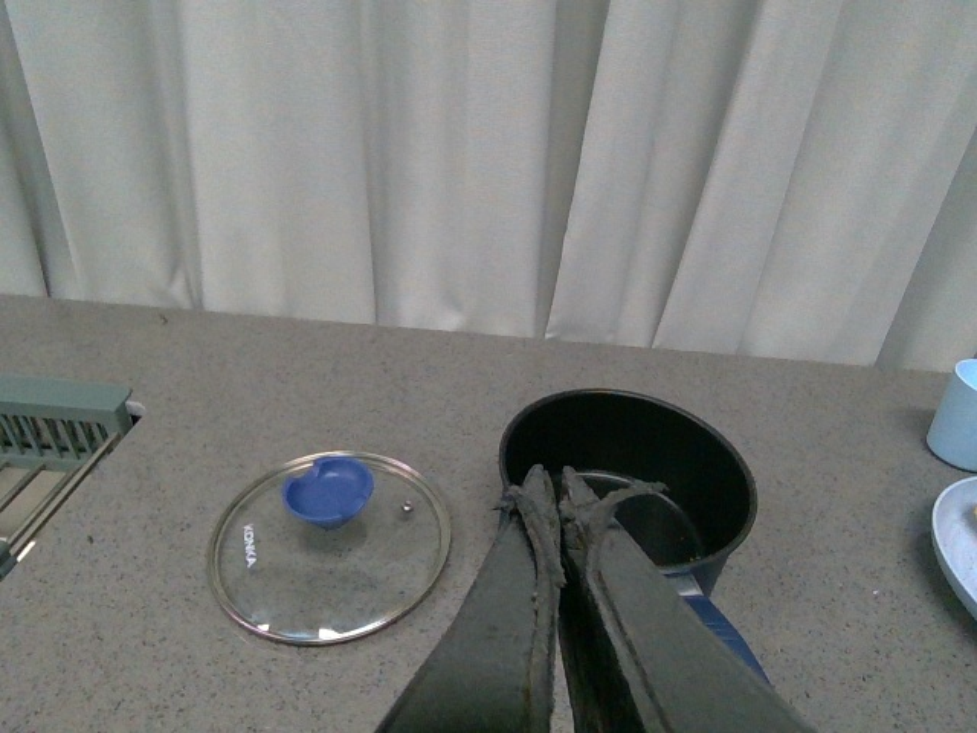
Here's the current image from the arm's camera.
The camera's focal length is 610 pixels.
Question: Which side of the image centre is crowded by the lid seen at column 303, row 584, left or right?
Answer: left

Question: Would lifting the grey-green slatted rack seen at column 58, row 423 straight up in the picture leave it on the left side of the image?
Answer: yes

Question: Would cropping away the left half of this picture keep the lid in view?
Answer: no

